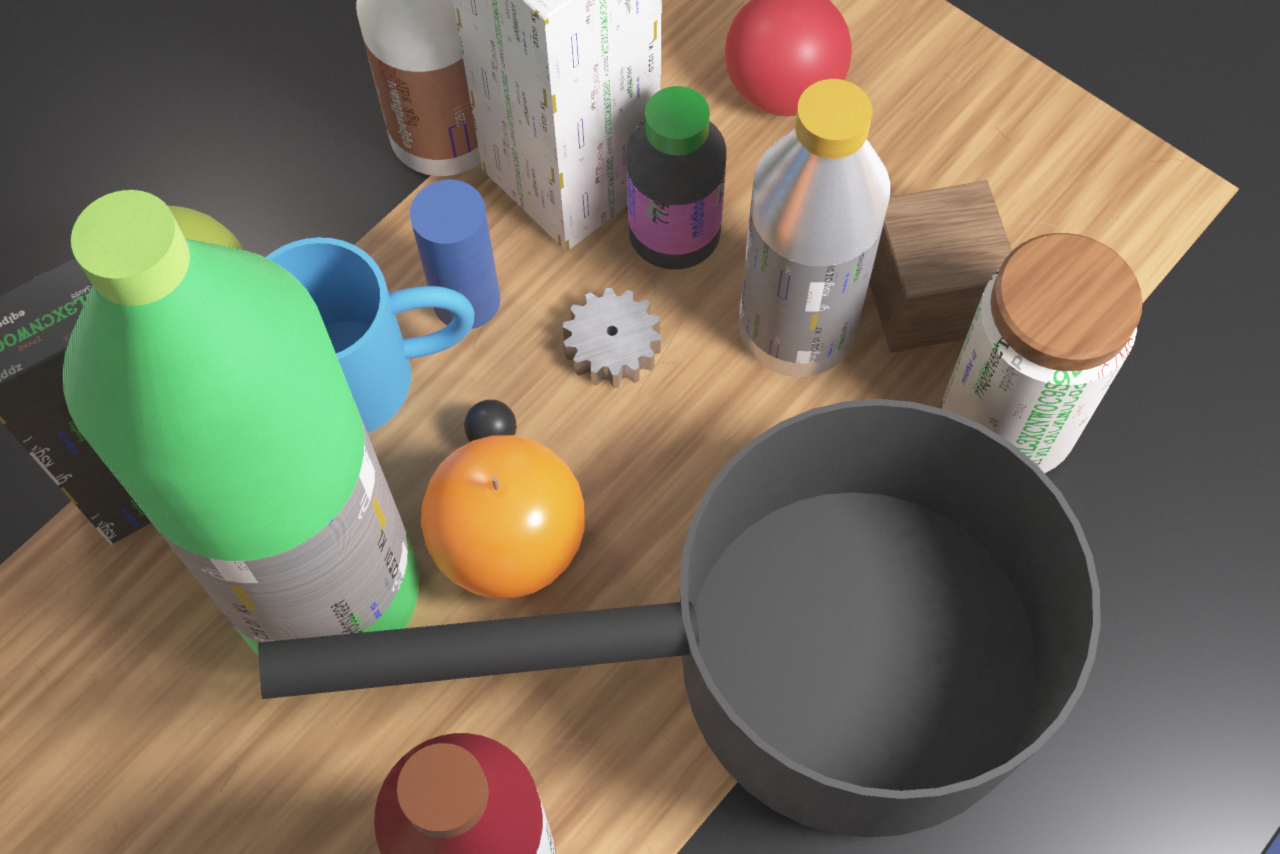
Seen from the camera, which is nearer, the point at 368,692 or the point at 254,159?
the point at 368,692

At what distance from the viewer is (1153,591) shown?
28.89 inches

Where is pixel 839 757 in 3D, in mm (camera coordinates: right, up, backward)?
(89, -147, -696)

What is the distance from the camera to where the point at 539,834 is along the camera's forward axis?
583mm

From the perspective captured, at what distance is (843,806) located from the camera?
24.73 inches

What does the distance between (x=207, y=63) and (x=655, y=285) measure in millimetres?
286

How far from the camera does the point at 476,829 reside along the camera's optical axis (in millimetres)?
549

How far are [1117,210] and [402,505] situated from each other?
401mm

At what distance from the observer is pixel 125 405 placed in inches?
19.35

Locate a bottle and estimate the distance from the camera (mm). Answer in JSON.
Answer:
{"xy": [461, 801], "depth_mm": 532}

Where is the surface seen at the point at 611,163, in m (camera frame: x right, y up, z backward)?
(-0.014, 0.131, -0.777)

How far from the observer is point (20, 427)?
629mm

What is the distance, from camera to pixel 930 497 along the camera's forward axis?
2.410ft

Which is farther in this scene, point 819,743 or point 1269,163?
point 1269,163

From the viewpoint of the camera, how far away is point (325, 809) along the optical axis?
0.692 meters

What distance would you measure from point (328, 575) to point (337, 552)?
0.015m

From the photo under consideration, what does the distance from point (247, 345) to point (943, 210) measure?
38.4cm

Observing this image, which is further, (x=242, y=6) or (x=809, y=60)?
(x=242, y=6)
